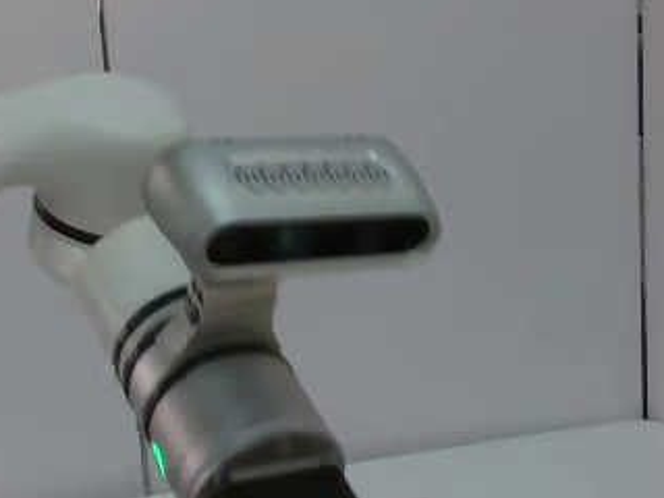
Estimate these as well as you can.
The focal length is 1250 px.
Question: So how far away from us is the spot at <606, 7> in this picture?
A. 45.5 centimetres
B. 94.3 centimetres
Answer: B. 94.3 centimetres

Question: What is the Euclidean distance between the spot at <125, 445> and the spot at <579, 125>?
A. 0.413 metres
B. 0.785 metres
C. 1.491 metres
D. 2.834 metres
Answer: A. 0.413 metres

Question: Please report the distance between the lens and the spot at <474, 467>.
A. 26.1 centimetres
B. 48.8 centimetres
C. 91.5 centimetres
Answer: C. 91.5 centimetres

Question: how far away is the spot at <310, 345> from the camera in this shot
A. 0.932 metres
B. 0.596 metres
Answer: A. 0.932 metres

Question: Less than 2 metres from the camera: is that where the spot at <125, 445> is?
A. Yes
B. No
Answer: A. Yes

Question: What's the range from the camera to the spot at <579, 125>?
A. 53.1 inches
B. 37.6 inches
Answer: B. 37.6 inches

